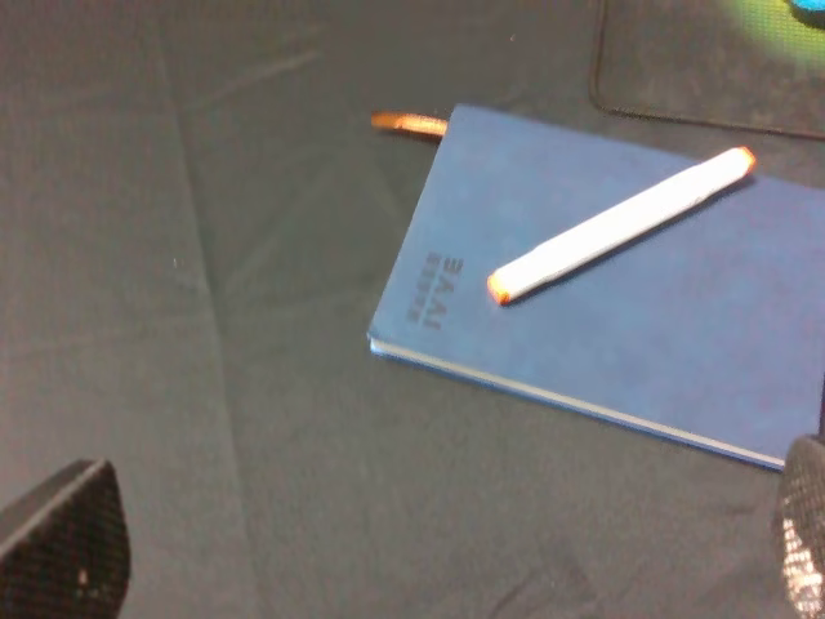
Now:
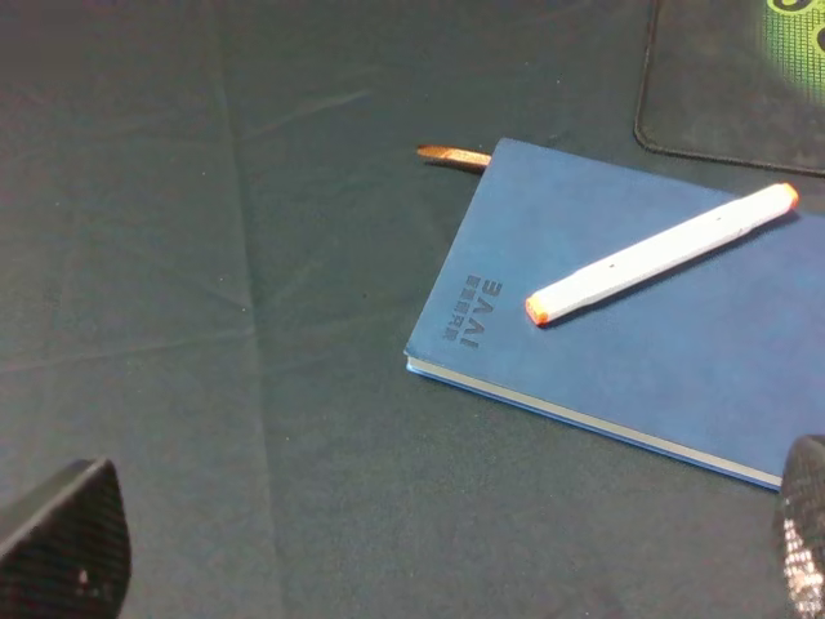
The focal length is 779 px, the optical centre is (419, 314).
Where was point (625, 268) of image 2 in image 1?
[585, 242]
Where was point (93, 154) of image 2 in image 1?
[30, 129]
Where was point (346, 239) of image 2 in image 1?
[302, 214]
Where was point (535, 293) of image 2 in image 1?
[497, 270]
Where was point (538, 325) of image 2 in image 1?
[500, 304]
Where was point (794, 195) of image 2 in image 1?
[751, 159]
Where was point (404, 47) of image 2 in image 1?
[352, 2]
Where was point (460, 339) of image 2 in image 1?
[423, 320]
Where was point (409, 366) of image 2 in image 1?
[373, 348]
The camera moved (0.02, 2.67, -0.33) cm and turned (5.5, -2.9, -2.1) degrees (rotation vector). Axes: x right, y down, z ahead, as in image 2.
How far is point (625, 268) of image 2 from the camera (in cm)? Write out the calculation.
In image 1: (585, 242)
Lens distortion: small
Without the rotation = (585, 242) rotated by (-5.5, 2.9, 2.1) degrees = (627, 323)
Shift in y = 323 - 268 = 55 px
Pixels from centre = 323 - 314 = 9 px
Depth = (focal length * move down - pixels from centre * move ahead) / shift = (779 * 2.67 - 9 * (-0.33)) / 55 = (2079.93 - (-2.97)) / 55 = 2082.9 / 55 = 37.9 cm
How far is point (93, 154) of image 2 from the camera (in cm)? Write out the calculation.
In image 1: (30, 129)
Lens distortion: small
Without the rotation = (30, 129) rotated by (-5.5, 2.9, 2.1) degrees = (90, 197)
Shift in y = 197 - 154 = 43 px
Pixels from centre = 197 - 314 = -117 px
Depth = (focal length * move down - pixels from centre * move ahead) / shift = (779 * 2.67 - (-117) * (-0.33)) / 43 = (2079.93 - 38.61) / 43 = 2041.32 / 43 = 47.5 cm
